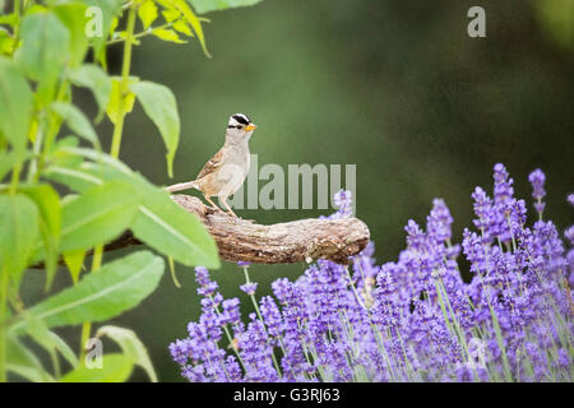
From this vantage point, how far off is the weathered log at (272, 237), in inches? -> Roughly 56.1 inches
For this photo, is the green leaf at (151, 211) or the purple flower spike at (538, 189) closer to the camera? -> The green leaf
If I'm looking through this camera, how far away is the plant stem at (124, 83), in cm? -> Roughly 103.4 centimetres
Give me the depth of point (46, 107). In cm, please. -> Roughly 93.9 centimetres
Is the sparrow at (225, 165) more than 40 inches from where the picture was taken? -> Yes
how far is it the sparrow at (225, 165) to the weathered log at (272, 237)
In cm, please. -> Roughly 23.4 centimetres
